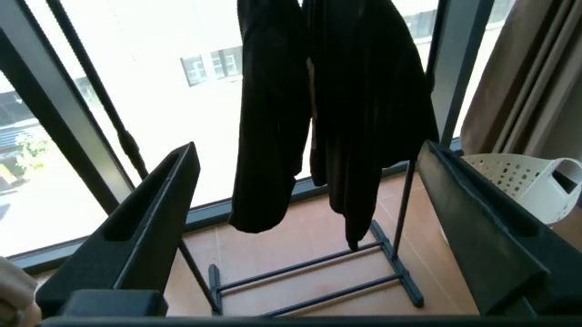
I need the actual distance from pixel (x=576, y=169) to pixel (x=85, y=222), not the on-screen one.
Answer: about 2.3 meters
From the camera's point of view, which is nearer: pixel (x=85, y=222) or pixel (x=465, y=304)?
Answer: pixel (x=465, y=304)
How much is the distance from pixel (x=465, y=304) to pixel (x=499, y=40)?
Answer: about 1.1 meters
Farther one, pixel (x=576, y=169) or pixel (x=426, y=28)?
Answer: pixel (x=426, y=28)
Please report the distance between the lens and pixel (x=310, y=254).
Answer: about 1.4 meters
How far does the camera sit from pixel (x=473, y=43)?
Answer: about 1.2 meters
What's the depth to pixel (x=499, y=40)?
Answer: about 1.2 meters
